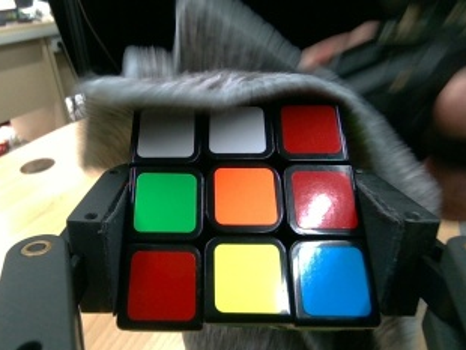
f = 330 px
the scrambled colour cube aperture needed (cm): 6.2
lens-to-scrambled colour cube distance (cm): 8.6
